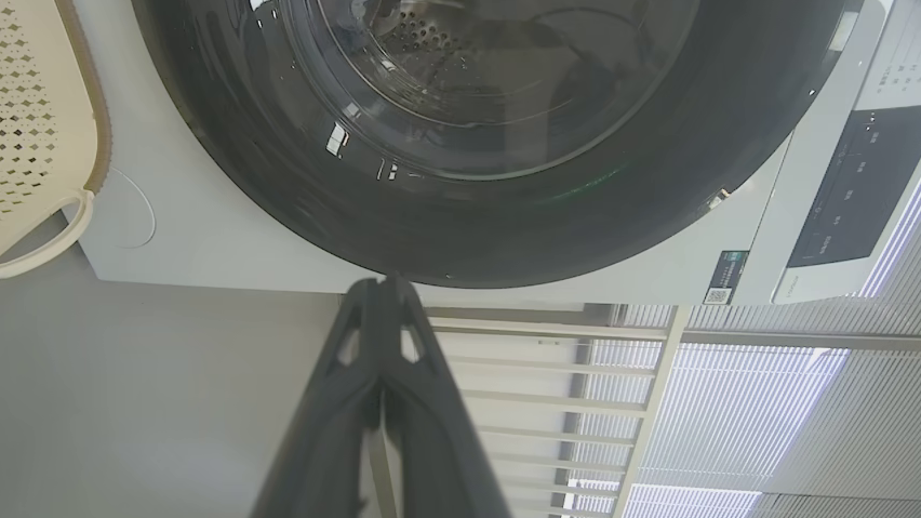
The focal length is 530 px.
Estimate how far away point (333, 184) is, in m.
0.414
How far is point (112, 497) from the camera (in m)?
0.630
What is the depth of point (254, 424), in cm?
101.4
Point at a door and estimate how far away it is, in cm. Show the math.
Position in the image: (191, 36)
Edges: (150, 55), (829, 55)
Size in pixels = 829 - 150 = 679 px
Physical size ≈ 44.0 cm
Depth = focal length * physical size / size in pixels = 530 * 44.0 / 679 = 34.3 cm
